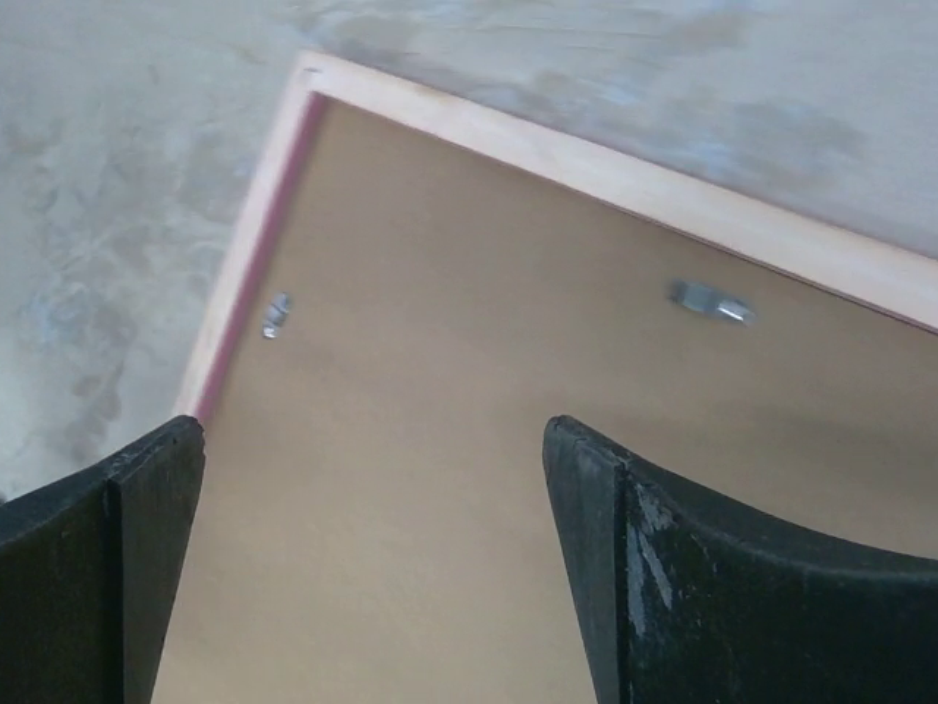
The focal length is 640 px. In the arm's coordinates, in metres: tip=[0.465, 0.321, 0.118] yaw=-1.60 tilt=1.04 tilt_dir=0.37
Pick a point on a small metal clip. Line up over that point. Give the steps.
Small metal clip: pixel (279, 307)
Going straight down, the gripper lands at: (523, 411)
Gap right in the picture ≈ -0.114 m
Gap up in the picture ≈ 0.045 m
Picture right, in the arm's axes = (cos(yaw), sin(yaw)) = (cos(-1.60), sin(-1.60)) = (-0.029, -1.000)
Picture up, in the arm's axes = (-sin(yaw), cos(yaw)) = (1.000, -0.029)
Move = gap right · picture right + gap up · picture up = -0.114 · (-0.029, -1.000) + 0.045 · (1.000, -0.029) = (0.048, 0.113) m
Target = tip + move = (0.465, 0.321) + (0.048, 0.113) = (0.513, 0.434) m
Length of the move = √(0.048² + 0.113²) = 0.123 m
Already lined up (within 0.02 m)? 0.123 ≥ 0.02, so no
